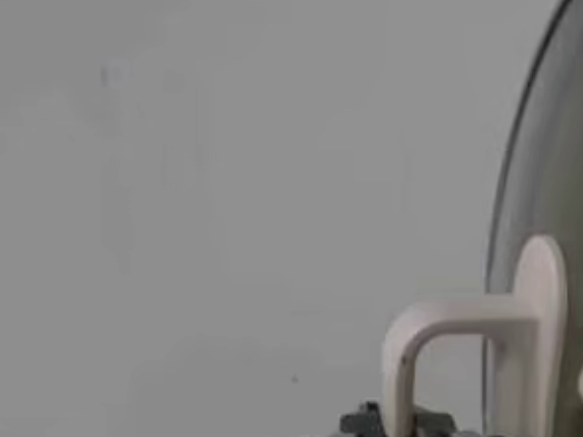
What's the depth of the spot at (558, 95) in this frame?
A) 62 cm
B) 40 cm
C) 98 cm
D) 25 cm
D)
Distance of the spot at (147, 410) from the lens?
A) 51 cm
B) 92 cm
A)
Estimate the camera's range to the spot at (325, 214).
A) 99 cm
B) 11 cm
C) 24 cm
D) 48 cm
D)
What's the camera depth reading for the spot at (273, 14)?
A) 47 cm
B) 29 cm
A)
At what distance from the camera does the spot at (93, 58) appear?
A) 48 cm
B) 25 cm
A)
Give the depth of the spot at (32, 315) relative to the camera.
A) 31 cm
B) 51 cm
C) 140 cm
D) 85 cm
B)
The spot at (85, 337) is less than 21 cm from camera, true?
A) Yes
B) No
B)
